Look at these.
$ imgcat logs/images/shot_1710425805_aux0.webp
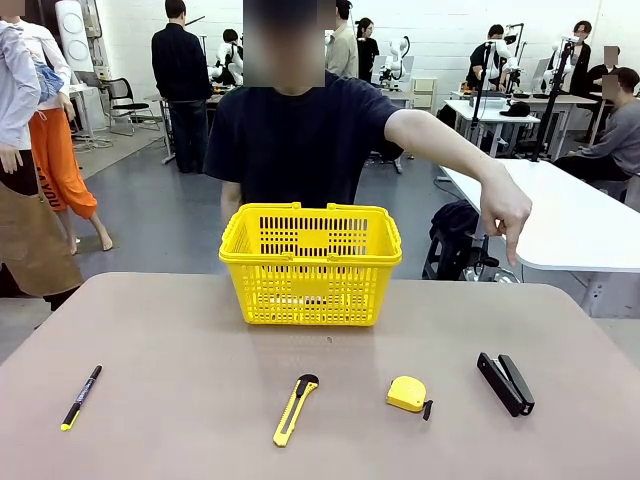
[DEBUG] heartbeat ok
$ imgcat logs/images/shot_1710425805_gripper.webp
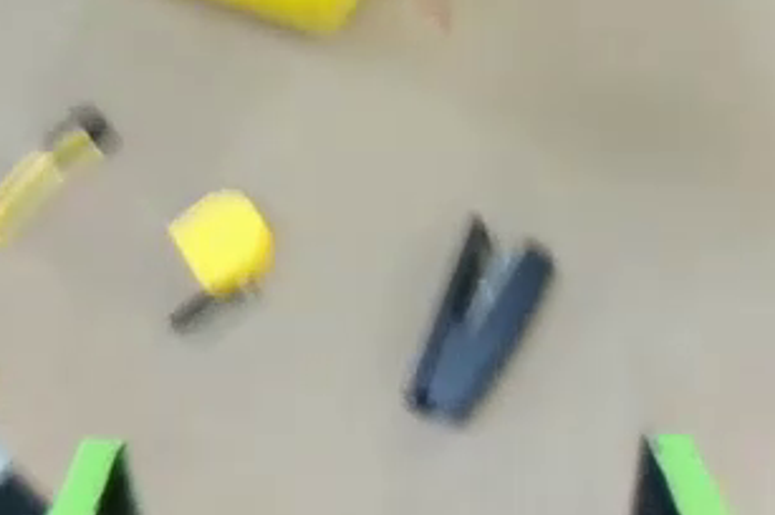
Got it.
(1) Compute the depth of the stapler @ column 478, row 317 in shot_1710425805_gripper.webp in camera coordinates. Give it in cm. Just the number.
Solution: 51.3
